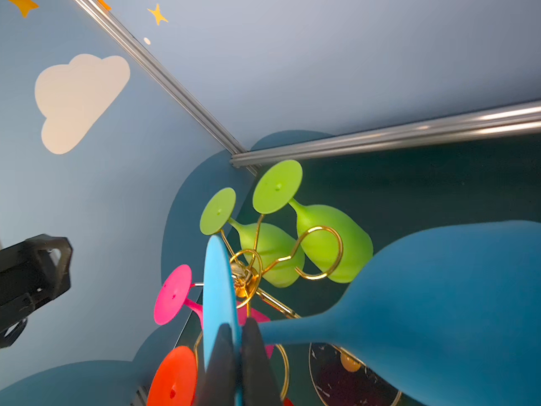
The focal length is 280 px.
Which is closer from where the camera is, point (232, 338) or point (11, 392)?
point (232, 338)

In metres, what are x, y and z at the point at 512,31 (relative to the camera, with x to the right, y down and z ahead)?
(0.329, -0.223, 0.417)

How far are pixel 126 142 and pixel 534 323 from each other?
2.735 feet

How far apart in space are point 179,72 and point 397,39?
55.5 centimetres

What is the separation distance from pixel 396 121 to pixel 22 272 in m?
0.66

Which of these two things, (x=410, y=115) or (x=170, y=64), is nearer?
(x=410, y=115)

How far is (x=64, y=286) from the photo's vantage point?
27.2 centimetres

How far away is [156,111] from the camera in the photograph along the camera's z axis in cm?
80.1

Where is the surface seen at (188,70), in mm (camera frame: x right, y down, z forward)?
(-228, -348, 732)

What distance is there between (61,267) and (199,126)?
70.7 centimetres

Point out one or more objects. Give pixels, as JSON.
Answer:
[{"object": "blue wine glass", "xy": [478, 326]}]

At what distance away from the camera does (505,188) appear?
19.79 inches

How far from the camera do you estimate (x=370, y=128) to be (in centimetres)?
66.5

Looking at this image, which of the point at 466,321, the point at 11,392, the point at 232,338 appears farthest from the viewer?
the point at 11,392

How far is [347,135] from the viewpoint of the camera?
66.9cm

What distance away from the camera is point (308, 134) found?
0.77 m

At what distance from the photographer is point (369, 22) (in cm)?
46.4

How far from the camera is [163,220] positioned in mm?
836
